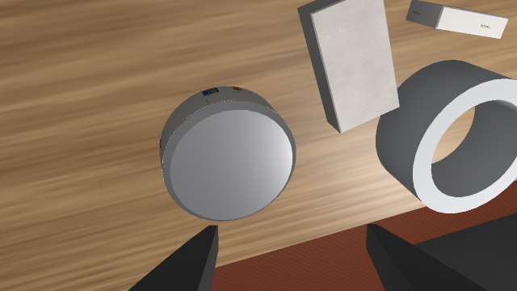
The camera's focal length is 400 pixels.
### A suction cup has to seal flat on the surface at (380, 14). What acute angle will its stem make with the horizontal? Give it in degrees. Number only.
89

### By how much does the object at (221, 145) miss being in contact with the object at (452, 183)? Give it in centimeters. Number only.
7.8

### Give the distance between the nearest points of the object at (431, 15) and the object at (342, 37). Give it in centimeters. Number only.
2.5

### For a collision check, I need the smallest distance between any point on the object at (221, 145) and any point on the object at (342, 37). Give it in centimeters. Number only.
3.3

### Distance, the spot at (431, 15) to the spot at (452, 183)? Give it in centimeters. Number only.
13.5

